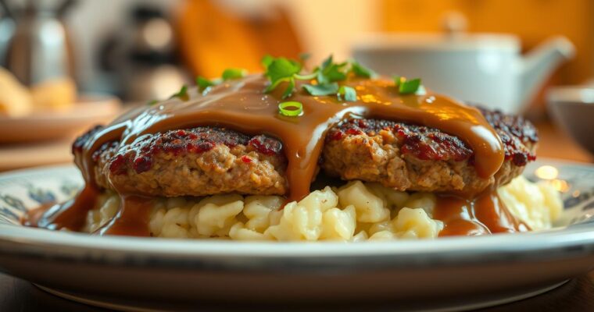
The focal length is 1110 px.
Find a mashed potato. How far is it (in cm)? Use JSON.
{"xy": [323, 215], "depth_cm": 43.8}
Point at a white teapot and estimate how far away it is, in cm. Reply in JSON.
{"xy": [466, 65], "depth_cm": 87.3}
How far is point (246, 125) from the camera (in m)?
0.452
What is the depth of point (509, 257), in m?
0.355
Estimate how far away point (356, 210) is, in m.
0.453
